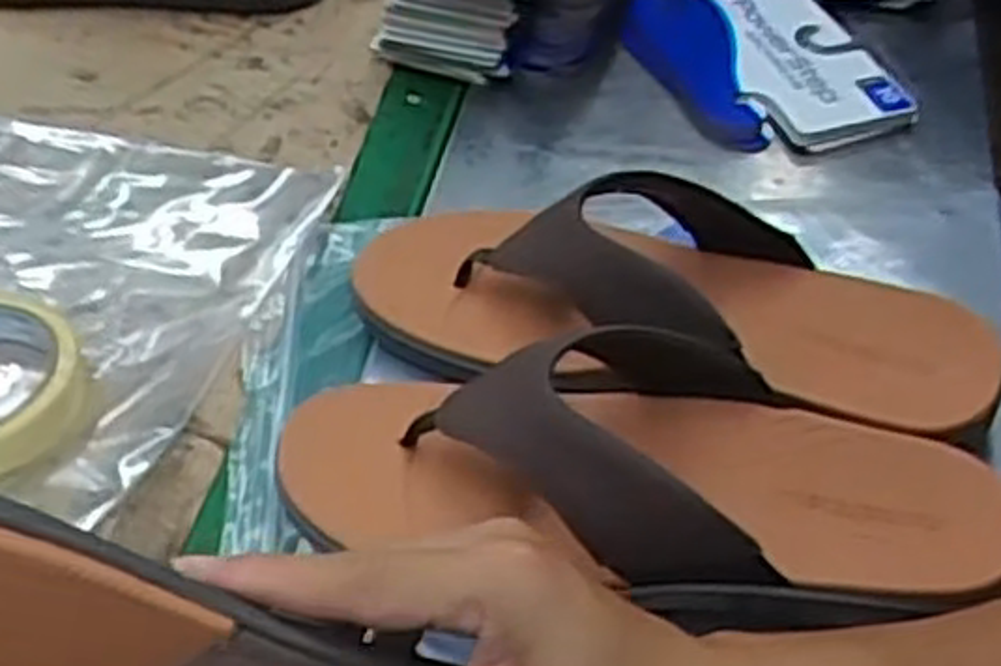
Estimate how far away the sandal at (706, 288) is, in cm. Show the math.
Endpoints: (360, 253), (1000, 339)
Actual size ~ 28.4 cm
Apparent size = sqrt((1000 - 360)**2 + (339 - 253)**2) = 646 px
Focal length ~ 1230 px
Depth = focal length * actual size / apparent size = 1230 * 28.4 / 646 = 54.1 cm
